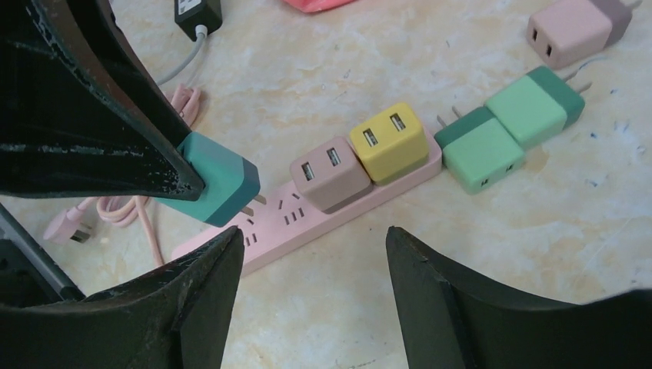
Tell me whether the socket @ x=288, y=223 is left or right of the yellow USB plug @ x=387, y=138 in the image.
left
To get to the yellow USB plug @ x=387, y=138 in this view, which way must the teal plug @ x=227, y=173 slide, left or right?
right
Which way, up or down in the image, would the yellow USB plug @ x=387, y=138 have to slide to end up at the socket?
down
Would the gripper's fingertips pass the yellow USB plug @ x=387, y=138 on a forward move of 3 inches?
yes
